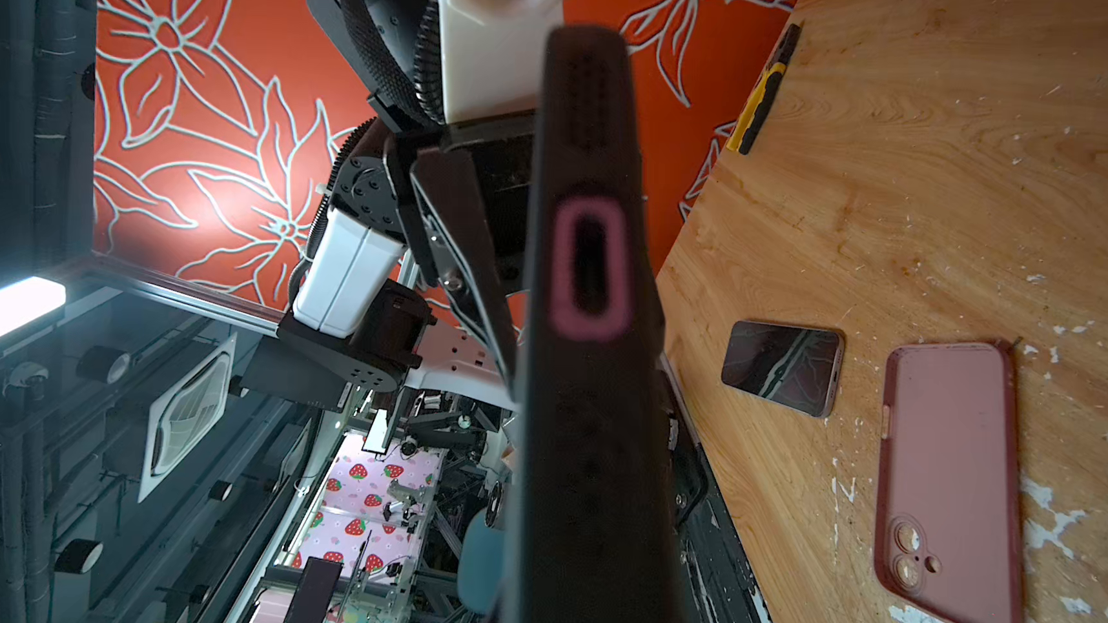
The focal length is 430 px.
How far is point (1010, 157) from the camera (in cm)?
29.9
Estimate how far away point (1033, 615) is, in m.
0.218
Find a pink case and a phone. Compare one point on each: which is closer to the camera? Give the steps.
Pink case: pixel (948, 478), depth ≈ 26.9 cm
Phone: pixel (780, 365), depth ≈ 42.7 cm
Depths: 26.9 < 42.7
Closer: pink case
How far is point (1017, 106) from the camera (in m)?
0.306
